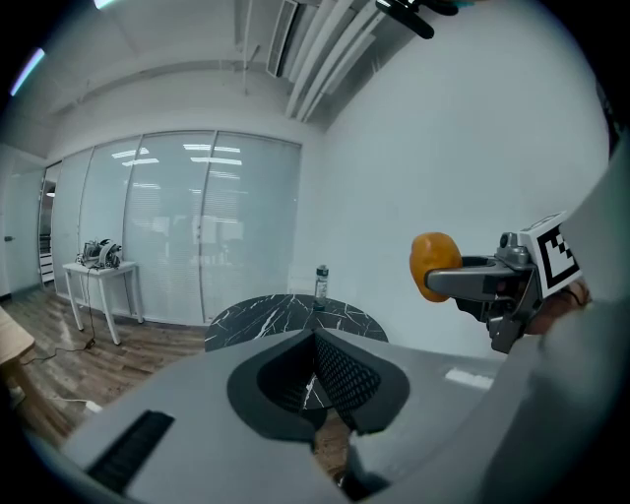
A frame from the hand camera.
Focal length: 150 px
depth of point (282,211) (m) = 1.69
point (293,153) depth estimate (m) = 1.65
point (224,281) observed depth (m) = 1.55
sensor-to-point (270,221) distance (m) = 1.66
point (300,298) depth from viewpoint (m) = 0.97
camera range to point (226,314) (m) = 0.65
